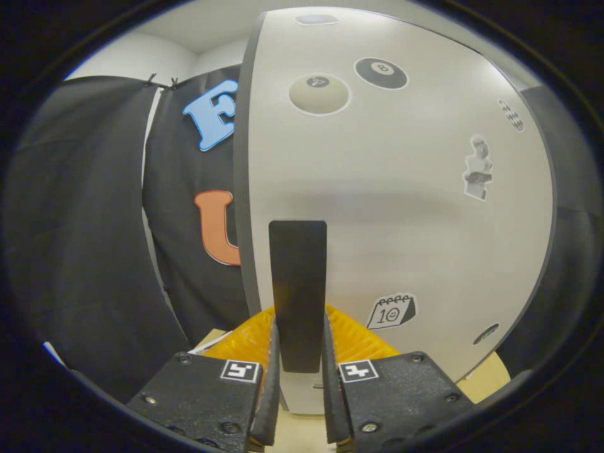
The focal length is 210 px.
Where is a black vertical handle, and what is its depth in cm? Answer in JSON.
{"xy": [296, 234], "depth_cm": 10.5}
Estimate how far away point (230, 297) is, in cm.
73.7
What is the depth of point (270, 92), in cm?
13.1
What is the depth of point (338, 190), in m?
0.142
